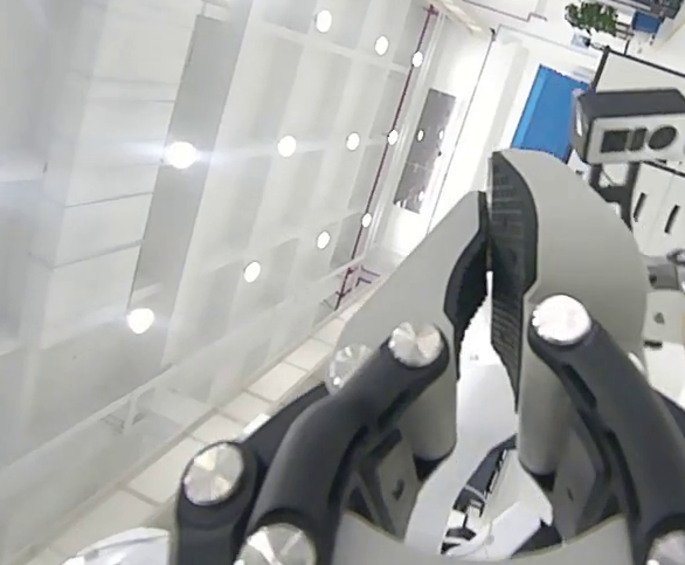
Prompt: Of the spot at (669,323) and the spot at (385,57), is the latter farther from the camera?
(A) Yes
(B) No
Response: (A) Yes

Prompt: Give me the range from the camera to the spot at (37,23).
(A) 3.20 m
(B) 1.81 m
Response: (A) 3.20 m

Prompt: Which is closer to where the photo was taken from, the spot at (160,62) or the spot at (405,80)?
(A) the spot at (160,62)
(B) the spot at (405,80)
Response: (A) the spot at (160,62)

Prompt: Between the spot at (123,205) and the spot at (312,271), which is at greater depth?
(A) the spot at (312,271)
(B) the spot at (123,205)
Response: (A) the spot at (312,271)

